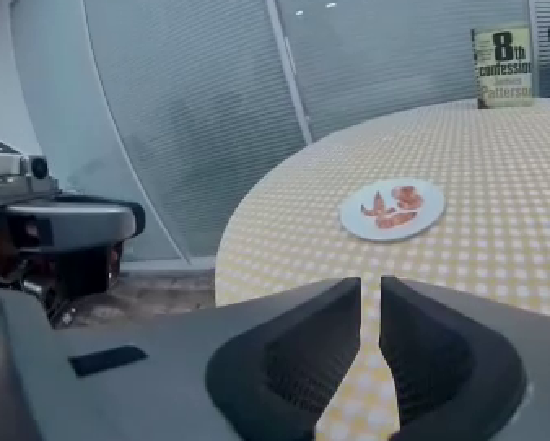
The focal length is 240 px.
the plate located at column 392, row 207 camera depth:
322mm
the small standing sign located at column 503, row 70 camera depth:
391mm
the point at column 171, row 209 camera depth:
1562mm
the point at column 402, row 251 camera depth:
261mm
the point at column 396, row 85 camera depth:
792mm
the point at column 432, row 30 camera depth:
614mm
